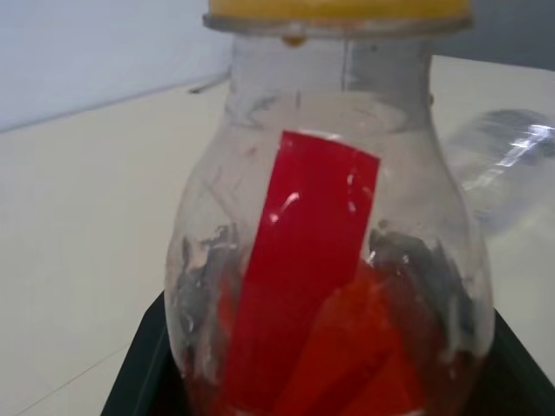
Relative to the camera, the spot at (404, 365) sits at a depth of seven centimetres.
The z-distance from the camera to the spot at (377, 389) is seven centimetres.
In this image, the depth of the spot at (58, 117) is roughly forty-two centimetres.
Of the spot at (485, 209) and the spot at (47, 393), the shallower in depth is the spot at (47, 393).
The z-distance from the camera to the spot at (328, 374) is seven centimetres.
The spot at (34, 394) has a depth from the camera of fifteen centimetres.
